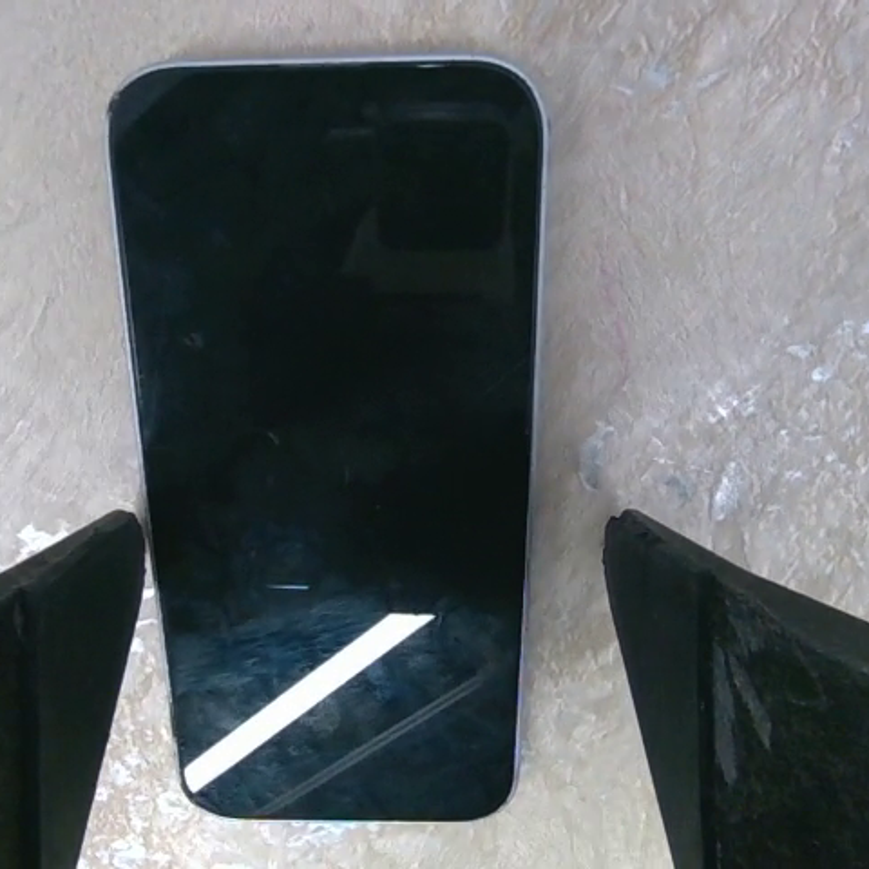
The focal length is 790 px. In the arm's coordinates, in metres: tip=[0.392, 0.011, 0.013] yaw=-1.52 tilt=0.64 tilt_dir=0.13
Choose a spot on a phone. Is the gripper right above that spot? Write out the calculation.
Phone: pixel (326, 181)
Where the gripper would land: (374, 526)
Error right in the picture ≈ -0.008 m
Error up in the picture ≈ 0.062 m
Picture right, in the arm's axes = (cos(yaw), sin(yaw)) = (cos(-1.52), sin(-1.52)) = (0.051, -0.999)
Picture up, in the arm's axes = (-sin(yaw), cos(yaw)) = (0.999, 0.051)
Move = error right · picture right + error up · picture up = -0.008 · (0.051, -0.999) + 0.062 · (0.999, 0.051) = (0.062, 0.011) m
Target = tip + move = (0.392, 0.011) + (0.062, 0.011) = (0.454, 0.022) m
Length of the move = √(0.062² + 0.011²) = 0.063 m
Lined up (within 0.02 m)? 0.063 ≥ 0.02, so no
